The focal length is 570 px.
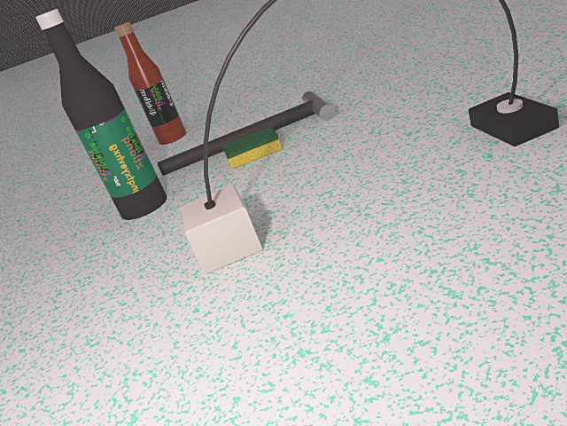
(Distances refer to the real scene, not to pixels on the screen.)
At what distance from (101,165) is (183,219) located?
233 millimetres

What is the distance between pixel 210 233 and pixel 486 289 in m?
0.293

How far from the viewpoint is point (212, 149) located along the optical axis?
958mm

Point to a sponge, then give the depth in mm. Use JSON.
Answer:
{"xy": [252, 147], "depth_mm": 881}

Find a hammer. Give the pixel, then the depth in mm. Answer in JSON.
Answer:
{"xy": [275, 122], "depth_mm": 965}

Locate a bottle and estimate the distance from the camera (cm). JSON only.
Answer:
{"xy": [104, 126], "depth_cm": 78.0}

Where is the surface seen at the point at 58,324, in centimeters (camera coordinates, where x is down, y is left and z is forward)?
(12.8, 25.9, 65.3)

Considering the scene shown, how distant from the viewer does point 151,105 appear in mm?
1080

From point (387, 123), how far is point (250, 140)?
8.54 inches

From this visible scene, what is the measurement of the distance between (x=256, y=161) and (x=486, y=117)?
1.149 ft

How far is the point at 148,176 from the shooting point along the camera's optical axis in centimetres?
83.6

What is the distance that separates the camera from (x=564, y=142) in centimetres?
63.6

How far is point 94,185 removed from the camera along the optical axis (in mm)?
1043

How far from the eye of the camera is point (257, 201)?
0.763m

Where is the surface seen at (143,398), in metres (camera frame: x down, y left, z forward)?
(0.162, 0.122, 0.496)

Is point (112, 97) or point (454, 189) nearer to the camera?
point (454, 189)

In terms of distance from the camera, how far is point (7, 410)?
1.785 feet

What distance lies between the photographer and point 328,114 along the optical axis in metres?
0.936

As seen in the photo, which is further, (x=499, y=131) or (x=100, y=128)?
(x=100, y=128)

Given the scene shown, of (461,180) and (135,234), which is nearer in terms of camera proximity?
(461,180)
